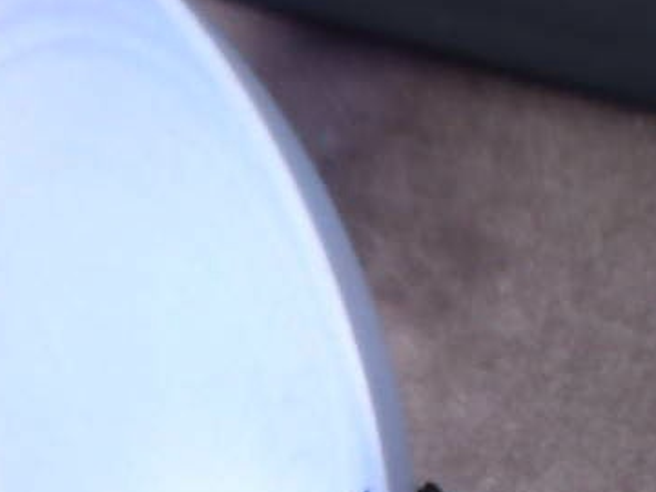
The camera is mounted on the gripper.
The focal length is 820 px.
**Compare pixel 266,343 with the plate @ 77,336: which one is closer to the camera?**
pixel 266,343

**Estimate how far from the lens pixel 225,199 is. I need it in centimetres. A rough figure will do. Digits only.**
14

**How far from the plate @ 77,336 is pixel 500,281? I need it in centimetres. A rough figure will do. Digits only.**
11

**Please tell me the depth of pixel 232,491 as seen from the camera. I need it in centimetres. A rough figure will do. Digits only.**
15

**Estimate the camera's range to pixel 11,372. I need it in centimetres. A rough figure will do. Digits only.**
20

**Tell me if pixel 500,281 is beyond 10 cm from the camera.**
yes

